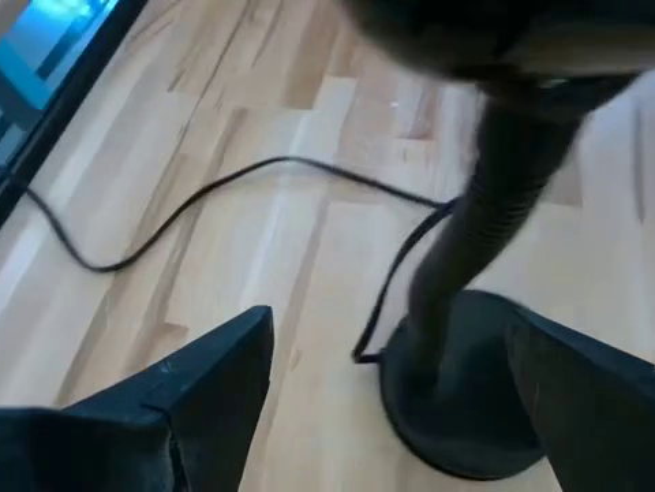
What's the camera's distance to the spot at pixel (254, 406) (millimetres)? Roughly 92mm.
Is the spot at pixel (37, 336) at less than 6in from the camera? No.
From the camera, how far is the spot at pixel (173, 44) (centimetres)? Roughly 55.4cm.
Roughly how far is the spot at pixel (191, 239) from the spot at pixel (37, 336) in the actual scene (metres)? Roughly 0.147m.
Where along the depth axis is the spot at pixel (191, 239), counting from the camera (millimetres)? Roughly 403mm.
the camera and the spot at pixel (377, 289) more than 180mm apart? Yes.
